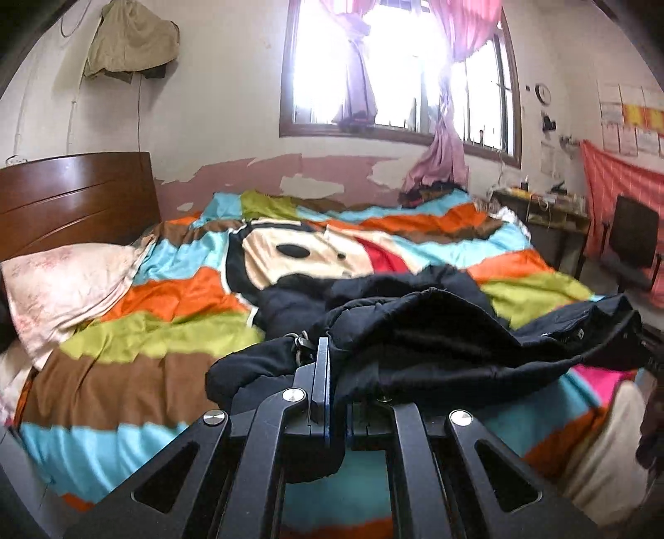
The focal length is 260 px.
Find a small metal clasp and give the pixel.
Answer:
[299, 347]

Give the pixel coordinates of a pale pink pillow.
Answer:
(66, 285)

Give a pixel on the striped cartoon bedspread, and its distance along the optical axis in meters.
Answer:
(173, 290), 0.589 meters

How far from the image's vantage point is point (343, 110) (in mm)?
1222

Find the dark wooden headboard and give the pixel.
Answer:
(79,200)

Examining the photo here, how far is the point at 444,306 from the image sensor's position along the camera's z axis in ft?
0.321

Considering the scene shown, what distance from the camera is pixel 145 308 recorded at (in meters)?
0.516

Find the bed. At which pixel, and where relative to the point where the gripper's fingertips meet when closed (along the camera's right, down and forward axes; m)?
(137, 381), offset (-0.303, 0.125, 0.151)

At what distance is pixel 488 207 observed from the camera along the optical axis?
4.318 feet

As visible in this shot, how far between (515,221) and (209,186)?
179.0 centimetres

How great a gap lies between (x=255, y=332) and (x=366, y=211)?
3.049 ft

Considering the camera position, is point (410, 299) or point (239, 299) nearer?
point (410, 299)

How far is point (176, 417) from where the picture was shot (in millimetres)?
252

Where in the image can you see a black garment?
(435,332)

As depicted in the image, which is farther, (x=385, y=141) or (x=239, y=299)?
(x=385, y=141)

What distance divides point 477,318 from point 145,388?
0.414m

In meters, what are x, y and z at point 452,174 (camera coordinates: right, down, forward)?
(0.744, -0.646, 1.363)

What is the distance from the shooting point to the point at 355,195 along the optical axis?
1.478 metres

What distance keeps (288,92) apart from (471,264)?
1338 millimetres

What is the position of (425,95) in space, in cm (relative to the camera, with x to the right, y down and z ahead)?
(59.3, -118.0, 125.2)

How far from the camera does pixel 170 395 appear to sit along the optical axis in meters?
0.278

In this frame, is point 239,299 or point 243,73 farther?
point 243,73

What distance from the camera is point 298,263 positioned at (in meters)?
0.752
